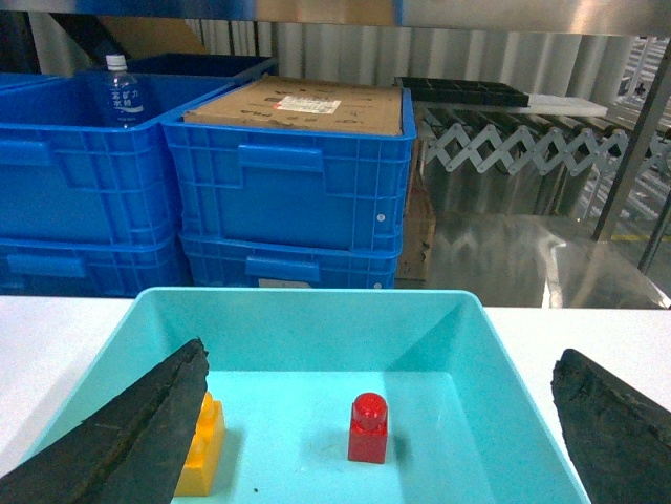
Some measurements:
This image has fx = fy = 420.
For alignment with the blue box near x=305, y=316, would you move the gripper left or right?
left
In the wrist cam view, is the red block near x=367, y=428 up or down from where the gripper points, and by how much? Measure in millimetres. Count down as positive.
+215
Move the jaws to point at the yellow-orange brick near x=201, y=453: how far each way? Measure in millimetres. Count right and down as positive.
[-114, +207]
I need the approach-axis distance from the fingertips to the red block near x=367, y=428. Measure in millimetres.
149
How much more must the gripper move forward for its fingers to be level with the yellow-orange brick near x=201, y=453? Measure in millimetres.
119
Distance of the blue box near x=305, y=316 from the lens? Measure in millimetres.
409
